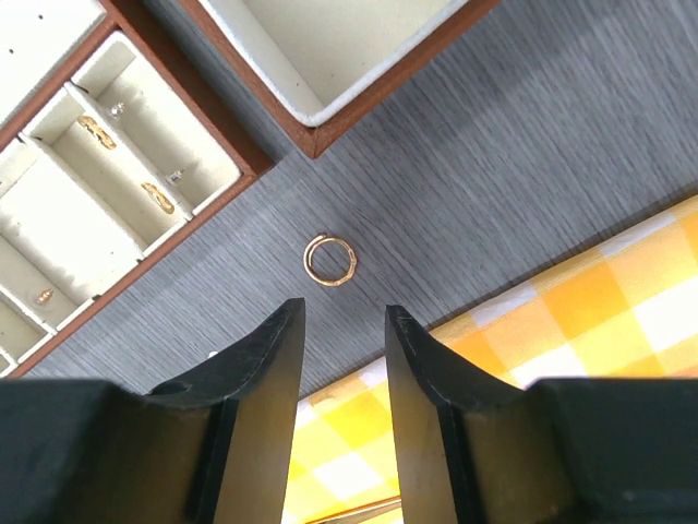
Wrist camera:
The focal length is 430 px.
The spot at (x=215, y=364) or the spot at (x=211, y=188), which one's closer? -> the spot at (x=215, y=364)
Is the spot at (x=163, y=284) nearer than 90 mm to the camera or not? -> no
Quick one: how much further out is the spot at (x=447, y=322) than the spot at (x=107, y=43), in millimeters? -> approx. 49 mm
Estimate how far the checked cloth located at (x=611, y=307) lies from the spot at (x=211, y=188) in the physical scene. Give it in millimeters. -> approx. 158 mm
